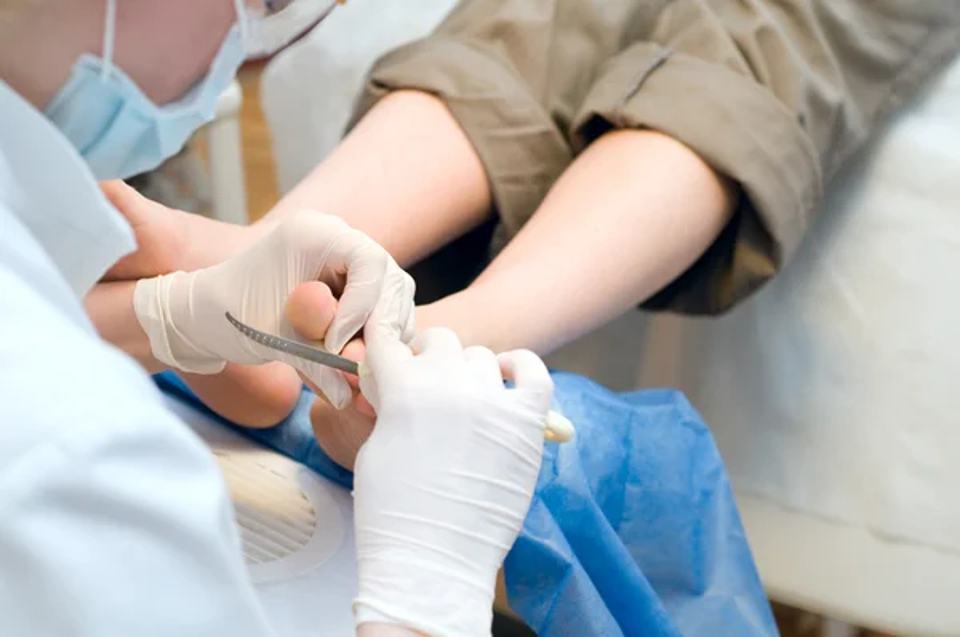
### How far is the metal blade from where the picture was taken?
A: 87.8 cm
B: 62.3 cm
A

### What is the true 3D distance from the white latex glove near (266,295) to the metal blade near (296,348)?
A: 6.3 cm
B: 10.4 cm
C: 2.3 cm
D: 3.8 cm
A

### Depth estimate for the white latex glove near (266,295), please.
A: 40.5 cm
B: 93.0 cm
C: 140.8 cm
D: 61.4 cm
B

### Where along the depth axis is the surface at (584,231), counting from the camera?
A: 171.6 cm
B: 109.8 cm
B

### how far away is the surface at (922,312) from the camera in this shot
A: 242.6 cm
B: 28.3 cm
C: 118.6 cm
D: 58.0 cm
C

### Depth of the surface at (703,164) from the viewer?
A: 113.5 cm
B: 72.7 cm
A

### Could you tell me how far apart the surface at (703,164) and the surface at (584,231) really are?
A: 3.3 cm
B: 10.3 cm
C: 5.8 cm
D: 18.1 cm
B

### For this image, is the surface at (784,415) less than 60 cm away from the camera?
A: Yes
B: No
B

